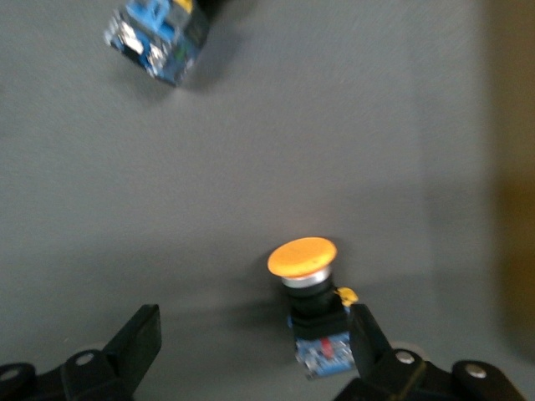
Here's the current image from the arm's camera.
- physical length of the orange-yellow-capped button at (299, 258): 4.0 centimeters
